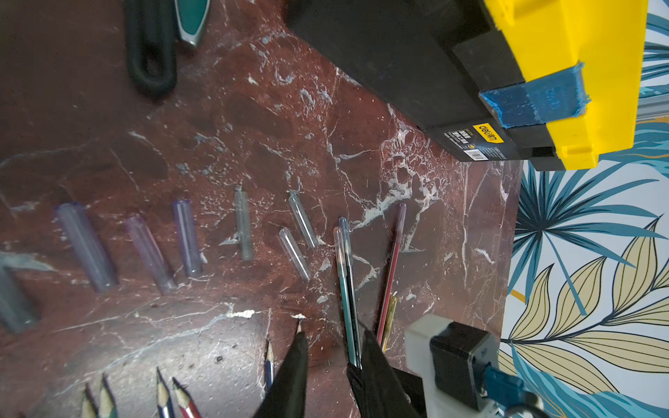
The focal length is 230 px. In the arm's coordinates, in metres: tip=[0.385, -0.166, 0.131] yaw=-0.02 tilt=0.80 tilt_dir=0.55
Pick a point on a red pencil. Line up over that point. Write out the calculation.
Red pencil: pixel (402, 205)
Going straight down, the gripper lands at: (238, 271)
Gap right in the picture ≈ 0.199 m
Gap up in the picture ≈ 0.040 m
Picture right, in the arm's axes = (cos(yaw), sin(yaw)) = (cos(-0.02), sin(-0.02)) = (1.000, -0.020)
Picture up, in the arm's axes = (-sin(yaw), cos(yaw)) = (0.020, 1.000)
Move = gap right × picture right + gap up × picture up = 0.199 × (1.000, -0.020) + 0.040 × (0.020, 1.000) = (0.200, 0.036) m
Target = tip + move = (0.385, -0.166) + (0.200, 0.036) = (0.585, -0.130) m
Length of the move = √(0.200² + 0.036²) = 0.203 m
Lined up to begin with (within 0.02 m)? 0.203 ≥ 0.02, so no
